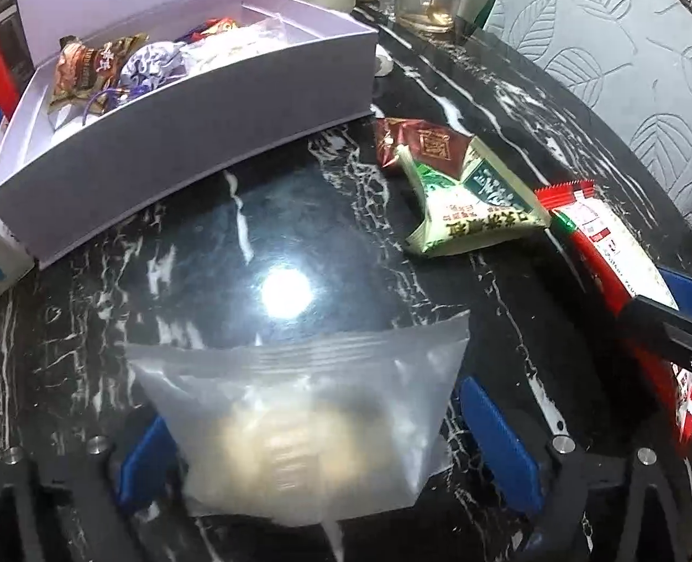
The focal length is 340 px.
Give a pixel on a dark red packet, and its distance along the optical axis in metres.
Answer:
(418, 141), 0.167 metres

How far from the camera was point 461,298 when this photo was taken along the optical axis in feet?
0.449

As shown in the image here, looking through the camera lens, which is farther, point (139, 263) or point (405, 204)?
point (405, 204)

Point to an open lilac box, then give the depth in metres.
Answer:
(198, 124), 0.137 metres

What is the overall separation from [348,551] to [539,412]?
89mm

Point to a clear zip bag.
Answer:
[307,411]

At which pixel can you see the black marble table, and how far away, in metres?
(219, 257), 0.140 metres

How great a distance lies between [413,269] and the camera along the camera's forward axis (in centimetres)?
14.2

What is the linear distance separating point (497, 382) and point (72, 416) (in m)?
0.174

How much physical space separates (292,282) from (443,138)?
0.380ft

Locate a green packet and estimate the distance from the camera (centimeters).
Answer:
(468, 213), 13.6 centimeters

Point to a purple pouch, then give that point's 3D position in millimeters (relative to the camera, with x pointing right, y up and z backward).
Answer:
(150, 67), at (-141, 157, -182)

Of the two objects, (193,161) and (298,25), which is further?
(298,25)

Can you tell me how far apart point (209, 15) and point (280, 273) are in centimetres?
30.0

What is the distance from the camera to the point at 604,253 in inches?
4.28

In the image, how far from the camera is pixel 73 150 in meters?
0.103

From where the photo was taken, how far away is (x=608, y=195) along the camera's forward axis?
18.4 centimetres

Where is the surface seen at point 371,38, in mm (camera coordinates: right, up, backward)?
(16, 132, -151)

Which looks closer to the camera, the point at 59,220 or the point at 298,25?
the point at 59,220

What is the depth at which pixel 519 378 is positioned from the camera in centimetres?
12.0

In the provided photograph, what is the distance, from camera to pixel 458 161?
16.6cm

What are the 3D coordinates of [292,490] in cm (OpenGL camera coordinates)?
(-1.4, -5.8, -8.0)

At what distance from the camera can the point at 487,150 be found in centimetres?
14.4
